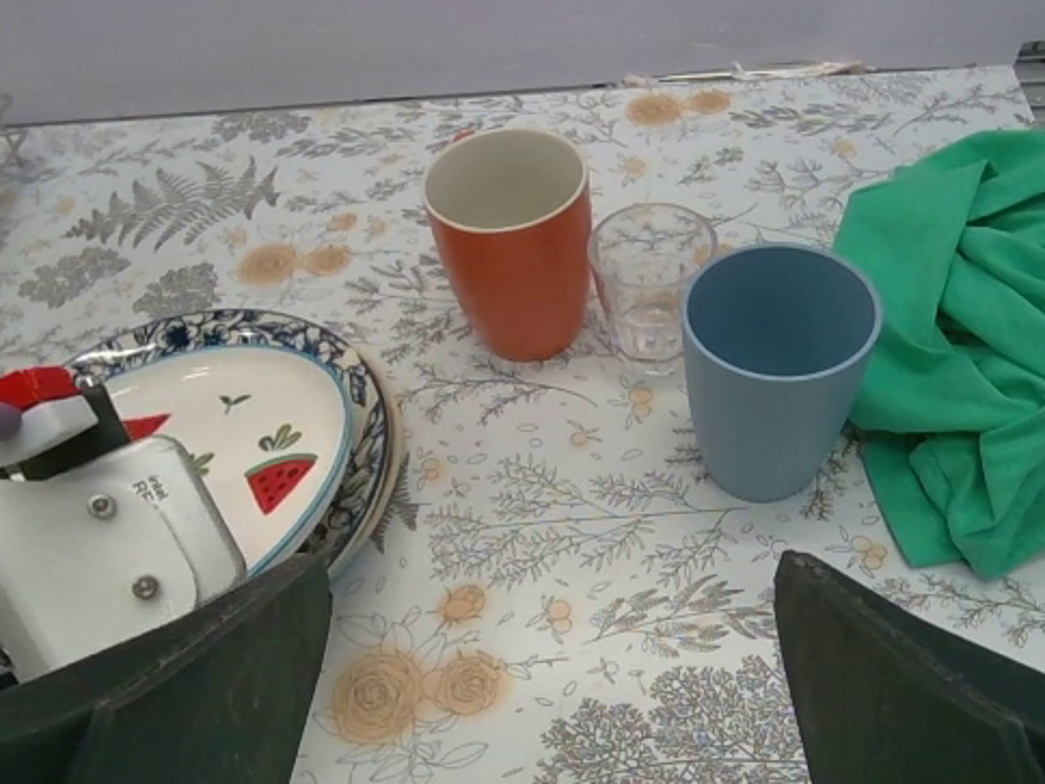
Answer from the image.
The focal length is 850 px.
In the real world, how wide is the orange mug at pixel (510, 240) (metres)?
Around 0.074 metres

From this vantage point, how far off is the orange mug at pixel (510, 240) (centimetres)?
Around 39.1 centimetres

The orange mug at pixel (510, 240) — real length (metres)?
Around 0.118 metres

